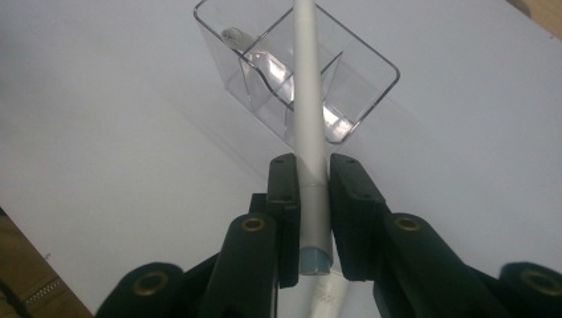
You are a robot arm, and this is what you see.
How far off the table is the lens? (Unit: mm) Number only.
263
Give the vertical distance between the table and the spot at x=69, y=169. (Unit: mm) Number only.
0
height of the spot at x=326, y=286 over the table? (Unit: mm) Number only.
23
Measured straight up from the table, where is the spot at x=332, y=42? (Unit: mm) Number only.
85
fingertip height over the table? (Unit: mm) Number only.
152
